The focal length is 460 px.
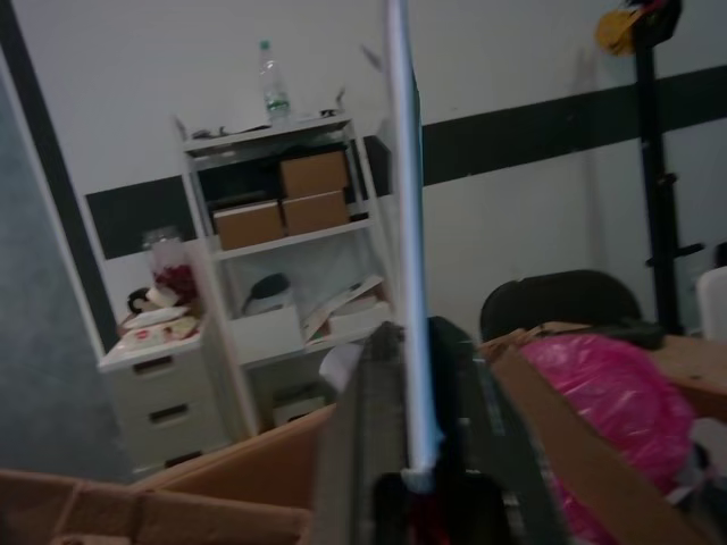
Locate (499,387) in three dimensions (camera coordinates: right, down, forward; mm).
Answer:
(22, 19, 78)

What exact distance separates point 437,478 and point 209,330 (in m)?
1.32

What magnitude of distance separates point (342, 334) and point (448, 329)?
127.8 cm

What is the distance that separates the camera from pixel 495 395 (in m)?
0.08

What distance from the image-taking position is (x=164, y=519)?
20.2cm

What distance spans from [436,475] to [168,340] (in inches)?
49.88

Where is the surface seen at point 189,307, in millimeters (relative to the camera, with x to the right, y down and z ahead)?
(-520, 101, 1342)

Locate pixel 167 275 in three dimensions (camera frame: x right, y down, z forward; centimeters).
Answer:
(-56.6, 0.9, 130.2)

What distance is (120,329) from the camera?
127.4 centimetres

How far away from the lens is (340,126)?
4.693 feet

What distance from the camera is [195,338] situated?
1.20 m

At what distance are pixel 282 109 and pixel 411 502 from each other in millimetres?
1407

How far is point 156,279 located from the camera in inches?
51.10

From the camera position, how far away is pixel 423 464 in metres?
0.07

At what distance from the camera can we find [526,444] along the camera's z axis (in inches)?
2.73

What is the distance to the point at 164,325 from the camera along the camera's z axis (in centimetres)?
126.2
